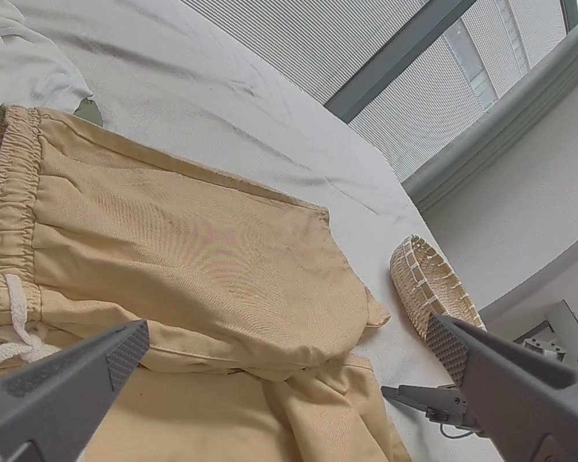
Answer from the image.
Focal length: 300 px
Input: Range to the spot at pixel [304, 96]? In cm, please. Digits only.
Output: 112.1
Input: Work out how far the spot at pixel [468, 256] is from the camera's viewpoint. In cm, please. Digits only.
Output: 176.3
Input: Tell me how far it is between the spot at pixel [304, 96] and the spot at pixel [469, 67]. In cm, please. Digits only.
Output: 96.3
